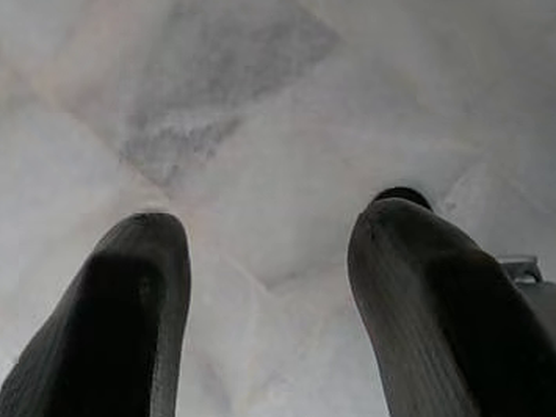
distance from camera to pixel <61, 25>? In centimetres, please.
Roughly 71.2 cm

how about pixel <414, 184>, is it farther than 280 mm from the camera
Yes

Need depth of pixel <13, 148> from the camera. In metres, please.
Roughly 0.724 m

